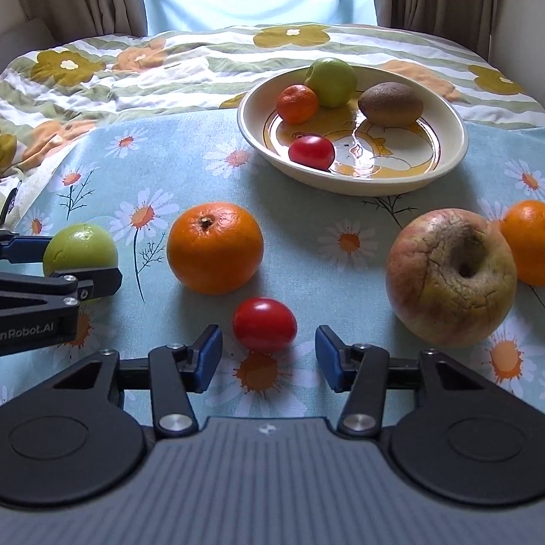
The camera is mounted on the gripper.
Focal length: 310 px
### If I poke the right side of the red tomato at [263, 324], as seen in the image, does it move closer to the brown kiwi?
no

### Tallying items from right to left across the image, does the brown kiwi get tallied before the red tomato at [263, 324]?
yes

### If you swept your eyes down from the top edge of the picture, which of the brown kiwi or the red tomato at [263, 324] would you come to first?
the brown kiwi

### With scissors working down from the picture's top, which of the green apple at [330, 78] or the red tomato at [263, 324] do they reach first?
the green apple

### First claim: the red tomato at [263, 324] is nearer the camera than the brown kiwi. Second claim: the brown kiwi is nearer the camera than the red tomato at [263, 324]. Which is true, the second claim or the first claim?
the first claim

